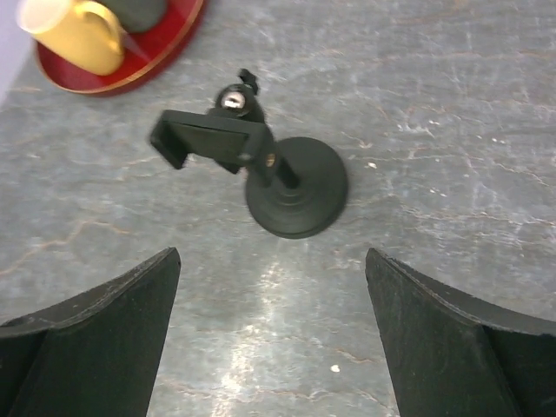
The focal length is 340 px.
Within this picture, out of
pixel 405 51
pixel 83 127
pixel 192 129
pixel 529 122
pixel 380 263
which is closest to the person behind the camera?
pixel 380 263

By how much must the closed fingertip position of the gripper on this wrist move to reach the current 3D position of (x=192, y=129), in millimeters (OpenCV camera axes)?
(-46, -66, 46)

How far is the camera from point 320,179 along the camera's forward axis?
1.141 ft

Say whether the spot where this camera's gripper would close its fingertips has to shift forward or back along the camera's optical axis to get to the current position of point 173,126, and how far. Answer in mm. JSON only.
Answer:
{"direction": "forward", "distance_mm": 50}

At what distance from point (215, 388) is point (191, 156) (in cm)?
26.2

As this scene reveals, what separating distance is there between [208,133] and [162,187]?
252mm

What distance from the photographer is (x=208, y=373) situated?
0.346m

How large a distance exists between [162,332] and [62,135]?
1.589 ft

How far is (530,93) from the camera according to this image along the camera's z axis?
1.079 feet

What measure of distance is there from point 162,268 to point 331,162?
255mm

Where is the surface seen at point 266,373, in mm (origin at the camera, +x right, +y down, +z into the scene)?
(-10, 161, 330)

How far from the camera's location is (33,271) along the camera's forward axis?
444 millimetres

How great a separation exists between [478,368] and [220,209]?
0.341 m

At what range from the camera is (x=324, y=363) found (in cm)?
31.8

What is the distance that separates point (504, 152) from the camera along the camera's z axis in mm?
321

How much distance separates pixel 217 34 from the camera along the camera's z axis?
460mm

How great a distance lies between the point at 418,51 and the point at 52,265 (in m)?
0.516

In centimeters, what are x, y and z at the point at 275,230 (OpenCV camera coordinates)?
(-0.1, 2.2, 35.4)

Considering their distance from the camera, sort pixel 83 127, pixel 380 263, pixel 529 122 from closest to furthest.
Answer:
pixel 380 263 < pixel 529 122 < pixel 83 127

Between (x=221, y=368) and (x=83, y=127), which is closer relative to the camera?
(x=221, y=368)

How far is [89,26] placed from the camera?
16.65 inches

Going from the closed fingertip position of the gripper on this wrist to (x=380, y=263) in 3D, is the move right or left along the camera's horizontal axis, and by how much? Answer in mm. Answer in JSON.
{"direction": "right", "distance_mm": 41}

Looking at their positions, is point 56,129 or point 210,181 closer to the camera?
point 210,181

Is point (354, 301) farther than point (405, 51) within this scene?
No

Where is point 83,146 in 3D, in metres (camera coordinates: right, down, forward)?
(-0.272, -0.089, 0.477)

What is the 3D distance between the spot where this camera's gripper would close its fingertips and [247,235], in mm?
226

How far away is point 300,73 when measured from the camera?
0.408 metres
